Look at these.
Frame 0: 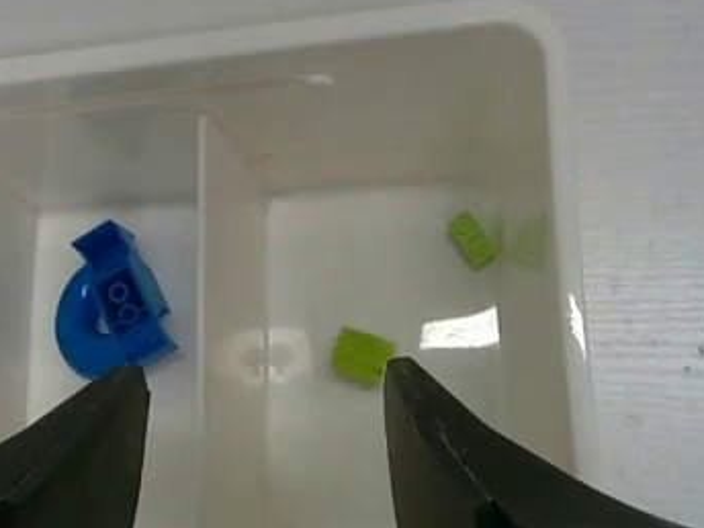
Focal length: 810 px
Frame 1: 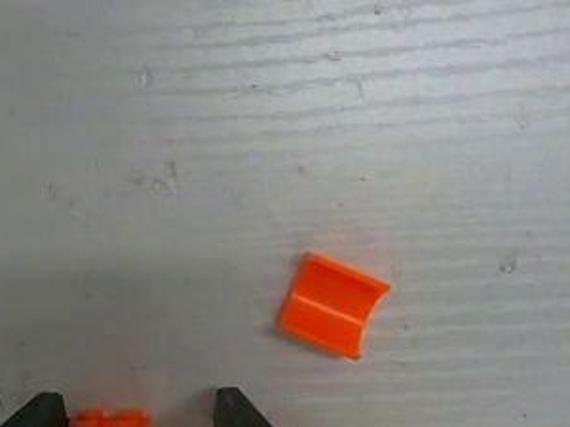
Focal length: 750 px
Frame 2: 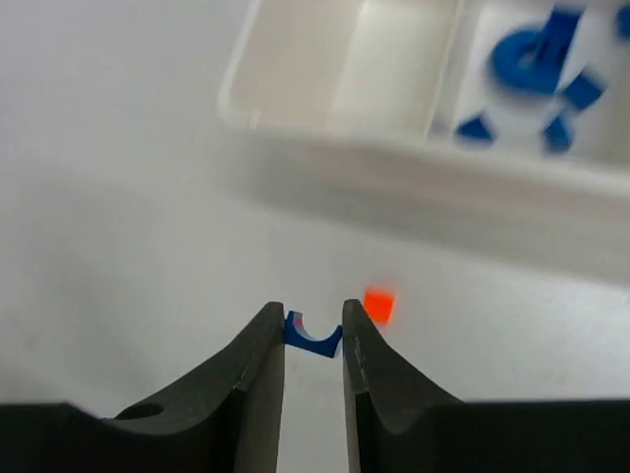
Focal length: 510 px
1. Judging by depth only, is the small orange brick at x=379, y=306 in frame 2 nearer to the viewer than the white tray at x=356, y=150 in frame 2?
no
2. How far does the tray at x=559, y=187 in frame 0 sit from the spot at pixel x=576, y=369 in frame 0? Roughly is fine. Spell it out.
four centimetres
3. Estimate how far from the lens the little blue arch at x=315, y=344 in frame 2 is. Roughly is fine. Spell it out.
fourteen centimetres
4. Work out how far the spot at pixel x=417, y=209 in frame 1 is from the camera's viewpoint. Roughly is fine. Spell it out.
fifteen centimetres
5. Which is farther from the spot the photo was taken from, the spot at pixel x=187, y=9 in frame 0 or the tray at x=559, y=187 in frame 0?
the spot at pixel x=187, y=9 in frame 0
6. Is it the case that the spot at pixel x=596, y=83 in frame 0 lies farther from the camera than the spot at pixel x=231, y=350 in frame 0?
yes
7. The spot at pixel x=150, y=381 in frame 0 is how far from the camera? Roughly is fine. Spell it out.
twenty-seven centimetres
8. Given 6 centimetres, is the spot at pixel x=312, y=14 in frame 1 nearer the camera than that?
no
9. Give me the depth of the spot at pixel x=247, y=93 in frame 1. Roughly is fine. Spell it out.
fifteen centimetres
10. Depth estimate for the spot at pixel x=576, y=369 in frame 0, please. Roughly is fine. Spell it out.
sixteen centimetres
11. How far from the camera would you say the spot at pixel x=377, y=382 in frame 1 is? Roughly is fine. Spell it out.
fifteen centimetres
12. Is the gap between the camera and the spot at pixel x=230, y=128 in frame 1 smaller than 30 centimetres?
yes
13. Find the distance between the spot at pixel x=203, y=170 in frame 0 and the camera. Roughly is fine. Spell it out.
twenty-one centimetres
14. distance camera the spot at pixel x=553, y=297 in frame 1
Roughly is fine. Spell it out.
sixteen centimetres
